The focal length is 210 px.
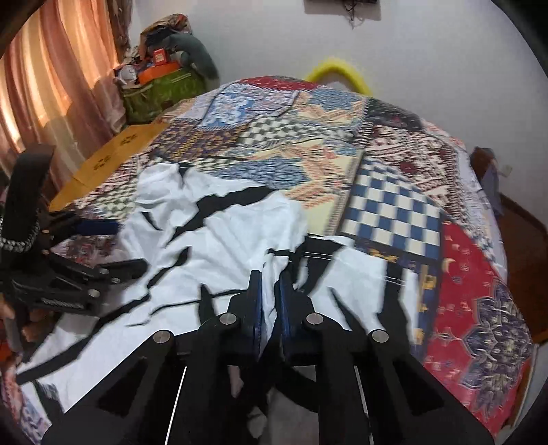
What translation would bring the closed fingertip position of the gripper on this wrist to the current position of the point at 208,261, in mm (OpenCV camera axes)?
(-39, -15, 1)

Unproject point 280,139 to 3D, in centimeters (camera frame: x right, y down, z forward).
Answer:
(2.1, -15.0, 34.0)

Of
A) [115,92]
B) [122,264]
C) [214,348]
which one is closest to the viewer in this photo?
[214,348]

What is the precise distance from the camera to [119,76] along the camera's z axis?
1.049 meters

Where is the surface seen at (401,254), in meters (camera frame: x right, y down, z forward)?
(0.102, 0.021, 0.137)

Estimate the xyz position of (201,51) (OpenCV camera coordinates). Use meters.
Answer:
(-0.451, -1.195, 1.016)

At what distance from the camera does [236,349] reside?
64mm

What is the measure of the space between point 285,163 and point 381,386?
22.5 centimetres

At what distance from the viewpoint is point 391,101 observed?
2.940 feet

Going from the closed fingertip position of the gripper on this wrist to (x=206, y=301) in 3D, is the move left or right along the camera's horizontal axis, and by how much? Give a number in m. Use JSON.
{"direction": "left", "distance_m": 0.037}

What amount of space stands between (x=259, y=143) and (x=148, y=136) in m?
0.488

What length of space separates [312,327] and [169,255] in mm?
115

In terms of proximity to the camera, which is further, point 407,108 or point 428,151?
point 407,108

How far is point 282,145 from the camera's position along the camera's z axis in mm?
315

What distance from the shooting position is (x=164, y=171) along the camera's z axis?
16.2 centimetres

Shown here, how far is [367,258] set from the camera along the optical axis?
0.137 m

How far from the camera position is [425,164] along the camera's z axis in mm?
284

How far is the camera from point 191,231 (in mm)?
144

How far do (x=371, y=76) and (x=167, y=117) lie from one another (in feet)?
3.490

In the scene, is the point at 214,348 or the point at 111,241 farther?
the point at 111,241

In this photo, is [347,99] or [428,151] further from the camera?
[347,99]

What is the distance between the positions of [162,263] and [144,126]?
80.4 cm

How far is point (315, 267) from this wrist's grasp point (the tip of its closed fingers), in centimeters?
3.2

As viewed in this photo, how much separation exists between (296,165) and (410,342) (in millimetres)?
200

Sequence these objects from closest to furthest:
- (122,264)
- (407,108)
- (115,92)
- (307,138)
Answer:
(122,264)
(307,138)
(407,108)
(115,92)

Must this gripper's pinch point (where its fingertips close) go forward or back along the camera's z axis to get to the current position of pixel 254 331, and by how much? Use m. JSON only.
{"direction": "back", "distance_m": 0.058}

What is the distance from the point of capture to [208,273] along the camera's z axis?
0.128 meters
